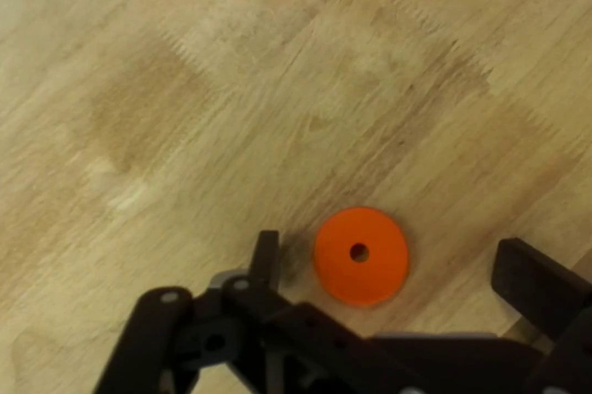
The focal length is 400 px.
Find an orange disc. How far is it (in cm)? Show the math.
Pixel: (360, 279)
Edges: (354, 206), (367, 305)
Size in the image = sqrt((367 - 354)**2 + (305 - 206)**2) = 100 px
Actual size ~ 3.8 cm
Depth = focal length * actual size / size in the image = 400 * 3.8 / 100 = 15.2 cm
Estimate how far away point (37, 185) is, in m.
0.18
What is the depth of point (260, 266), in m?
0.13
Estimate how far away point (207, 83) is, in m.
0.18
